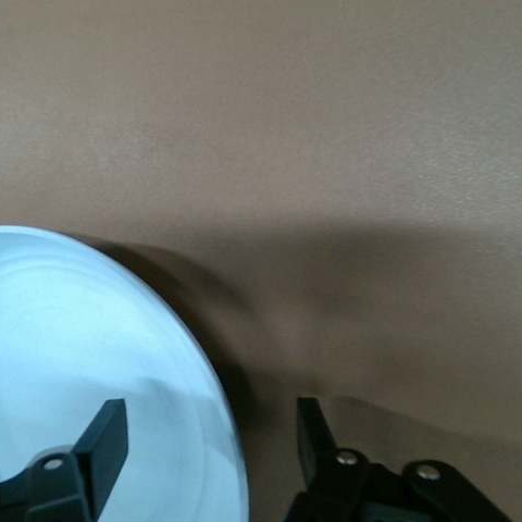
Input: Give the distance from the end effector fingertips to the pale blue plate seen at (x=30, y=359). Tell me briefly.
Output: That's about 10.2 cm.
